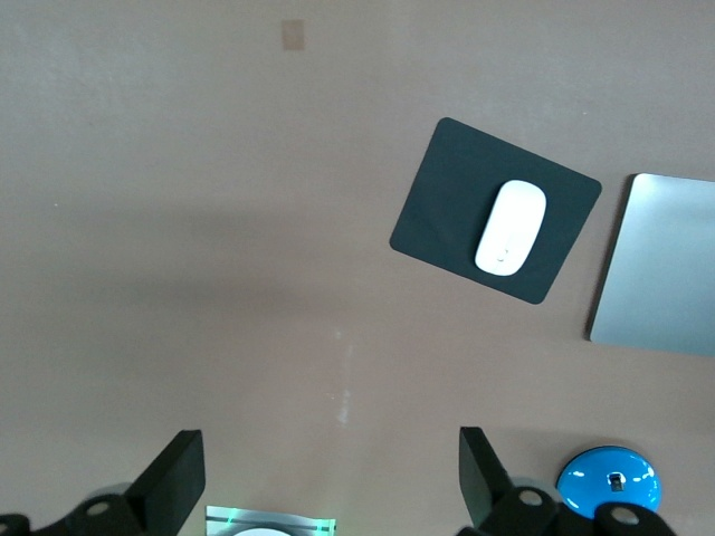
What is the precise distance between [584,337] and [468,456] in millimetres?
487

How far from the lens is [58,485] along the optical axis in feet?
2.076

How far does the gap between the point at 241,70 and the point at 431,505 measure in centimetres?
62.8

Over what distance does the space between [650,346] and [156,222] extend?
633 mm

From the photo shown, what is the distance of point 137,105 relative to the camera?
19.12 inches

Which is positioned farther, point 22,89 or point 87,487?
point 87,487

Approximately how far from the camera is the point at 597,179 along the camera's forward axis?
0.496 metres

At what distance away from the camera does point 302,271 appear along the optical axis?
0.535 meters

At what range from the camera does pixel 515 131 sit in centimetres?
48.4

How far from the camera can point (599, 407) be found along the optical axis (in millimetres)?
577

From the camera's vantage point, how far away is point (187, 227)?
52.3 cm

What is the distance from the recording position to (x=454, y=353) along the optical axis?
0.561 m

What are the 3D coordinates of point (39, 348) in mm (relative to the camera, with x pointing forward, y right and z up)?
(573, -429, -102)

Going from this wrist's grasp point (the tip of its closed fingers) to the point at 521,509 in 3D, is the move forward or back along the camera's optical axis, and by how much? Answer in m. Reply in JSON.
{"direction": "back", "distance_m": 0.065}

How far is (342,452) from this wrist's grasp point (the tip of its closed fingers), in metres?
0.482

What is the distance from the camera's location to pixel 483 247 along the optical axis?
0.502m

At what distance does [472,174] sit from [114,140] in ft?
1.362

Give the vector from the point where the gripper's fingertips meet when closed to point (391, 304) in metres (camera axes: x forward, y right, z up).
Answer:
(0.380, 0.049, 0.023)

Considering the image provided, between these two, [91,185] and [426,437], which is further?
[426,437]

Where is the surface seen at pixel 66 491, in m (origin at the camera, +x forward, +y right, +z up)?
(0.636, -0.437, -0.325)

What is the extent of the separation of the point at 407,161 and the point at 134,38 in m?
0.327

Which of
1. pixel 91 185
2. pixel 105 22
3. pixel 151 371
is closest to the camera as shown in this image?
pixel 105 22

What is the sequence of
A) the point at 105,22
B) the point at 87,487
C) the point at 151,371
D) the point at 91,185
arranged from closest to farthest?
the point at 105,22, the point at 91,185, the point at 151,371, the point at 87,487

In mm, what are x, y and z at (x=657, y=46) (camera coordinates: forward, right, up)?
(457, 315, 241)

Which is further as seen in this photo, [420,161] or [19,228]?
[19,228]

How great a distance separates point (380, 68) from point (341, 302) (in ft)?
0.898

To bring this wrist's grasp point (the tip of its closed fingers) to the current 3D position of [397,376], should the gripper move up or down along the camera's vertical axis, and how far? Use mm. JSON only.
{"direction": "down", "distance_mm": 75}
